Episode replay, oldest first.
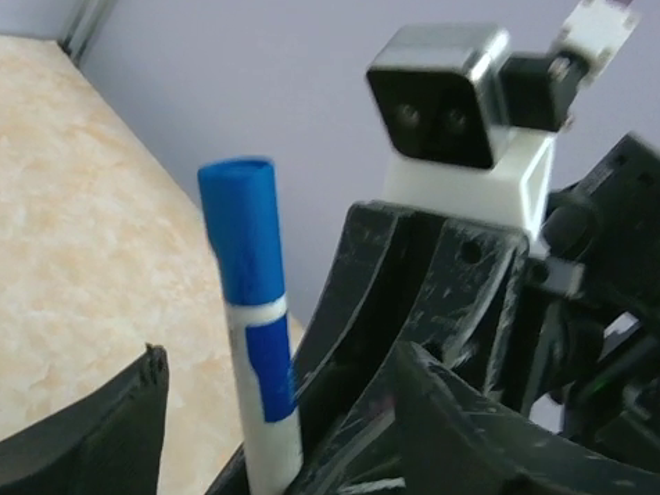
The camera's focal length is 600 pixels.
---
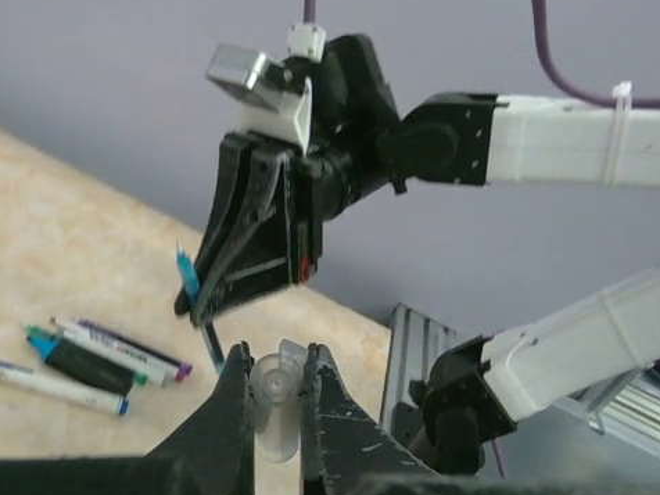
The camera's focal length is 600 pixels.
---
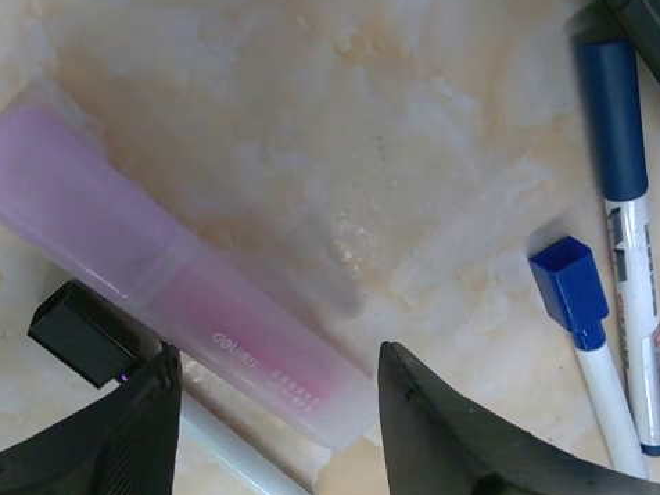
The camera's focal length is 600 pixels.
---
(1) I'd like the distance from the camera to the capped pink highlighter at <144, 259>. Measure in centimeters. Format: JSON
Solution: {"estimate_cm": 12.9}
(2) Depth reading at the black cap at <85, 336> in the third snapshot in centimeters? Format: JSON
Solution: {"estimate_cm": 13.3}
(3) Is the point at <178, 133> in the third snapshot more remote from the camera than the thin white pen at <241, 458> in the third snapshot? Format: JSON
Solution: {"estimate": false}
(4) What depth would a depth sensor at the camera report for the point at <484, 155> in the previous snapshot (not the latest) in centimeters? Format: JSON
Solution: {"estimate_cm": 42.1}
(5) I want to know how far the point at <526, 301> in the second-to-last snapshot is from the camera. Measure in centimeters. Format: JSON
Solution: {"estimate_cm": 82.5}
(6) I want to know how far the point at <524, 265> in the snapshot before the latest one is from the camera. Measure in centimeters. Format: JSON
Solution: {"estimate_cm": 80.5}
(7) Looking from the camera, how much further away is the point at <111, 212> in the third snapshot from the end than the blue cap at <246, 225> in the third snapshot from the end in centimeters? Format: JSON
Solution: {"estimate_cm": 44.2}
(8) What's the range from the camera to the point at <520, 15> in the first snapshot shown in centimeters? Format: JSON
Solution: {"estimate_cm": 56.3}
